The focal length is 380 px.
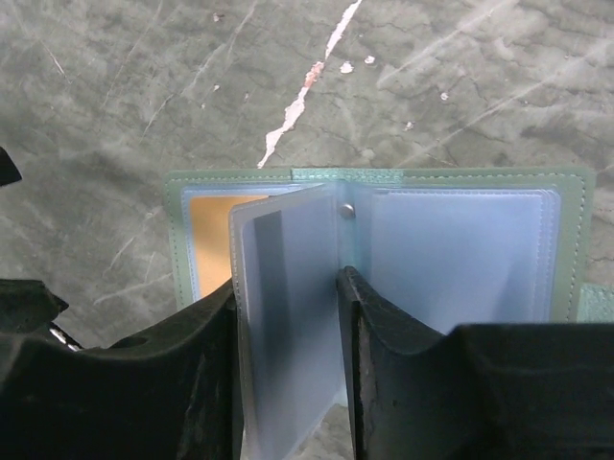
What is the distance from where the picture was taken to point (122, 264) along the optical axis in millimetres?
184

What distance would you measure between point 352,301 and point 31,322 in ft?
0.273

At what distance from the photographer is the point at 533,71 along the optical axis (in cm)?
12.1

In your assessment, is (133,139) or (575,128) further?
(133,139)

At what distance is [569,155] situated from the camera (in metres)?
0.124

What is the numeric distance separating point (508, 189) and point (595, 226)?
0.032 m

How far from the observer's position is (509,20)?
0.390 feet

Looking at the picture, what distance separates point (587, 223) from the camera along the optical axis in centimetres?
12.8

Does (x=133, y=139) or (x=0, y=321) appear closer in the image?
(x=0, y=321)

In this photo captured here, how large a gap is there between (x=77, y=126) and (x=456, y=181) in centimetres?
16.6

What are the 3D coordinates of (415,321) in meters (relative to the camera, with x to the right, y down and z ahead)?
(0.024, 0.022, 0.090)

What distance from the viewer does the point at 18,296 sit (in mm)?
90

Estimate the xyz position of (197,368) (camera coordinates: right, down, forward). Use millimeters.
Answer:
(-22, 27, 72)

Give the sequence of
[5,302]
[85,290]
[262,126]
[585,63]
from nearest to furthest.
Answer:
1. [5,302]
2. [585,63]
3. [262,126]
4. [85,290]

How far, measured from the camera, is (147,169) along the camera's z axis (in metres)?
0.167

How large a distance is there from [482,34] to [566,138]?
0.044m

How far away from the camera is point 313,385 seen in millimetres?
139
